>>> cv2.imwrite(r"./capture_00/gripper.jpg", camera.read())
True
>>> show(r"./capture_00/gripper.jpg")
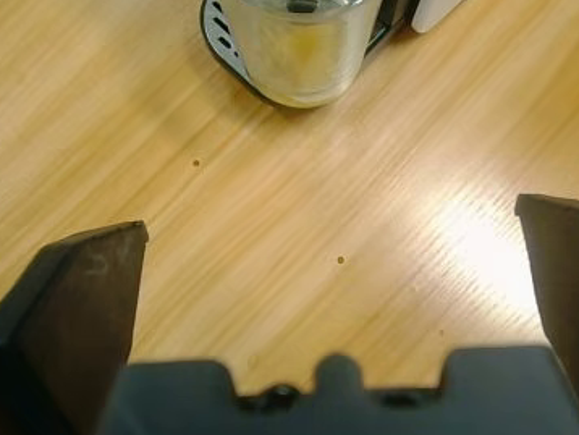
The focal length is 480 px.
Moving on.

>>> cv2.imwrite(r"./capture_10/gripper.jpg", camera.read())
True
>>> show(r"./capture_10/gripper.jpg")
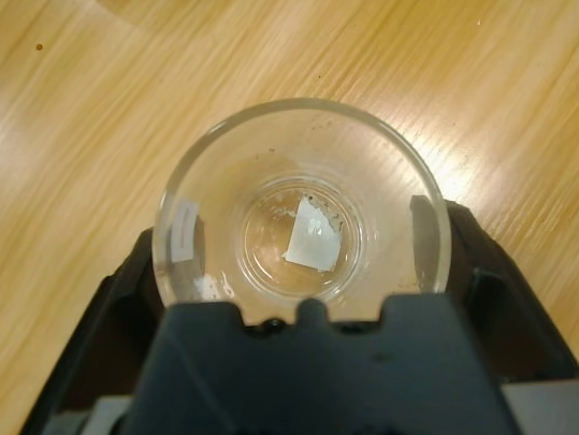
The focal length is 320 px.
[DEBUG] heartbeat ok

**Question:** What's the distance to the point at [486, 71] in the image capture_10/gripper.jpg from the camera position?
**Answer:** 167 mm.

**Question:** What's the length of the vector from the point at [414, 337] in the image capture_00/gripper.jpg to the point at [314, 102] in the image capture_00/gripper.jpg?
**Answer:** 140 mm.

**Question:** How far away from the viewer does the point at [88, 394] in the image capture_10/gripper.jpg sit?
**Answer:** 68 mm.

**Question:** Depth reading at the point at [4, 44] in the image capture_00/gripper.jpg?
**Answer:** 293 mm.

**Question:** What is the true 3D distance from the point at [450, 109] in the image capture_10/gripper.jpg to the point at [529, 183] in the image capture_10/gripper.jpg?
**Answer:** 57 mm.

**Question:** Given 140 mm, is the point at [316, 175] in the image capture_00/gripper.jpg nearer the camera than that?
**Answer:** No.

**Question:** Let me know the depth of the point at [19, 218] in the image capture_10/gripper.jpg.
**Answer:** 163 mm.

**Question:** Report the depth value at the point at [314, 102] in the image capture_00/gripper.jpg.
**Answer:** 264 mm.

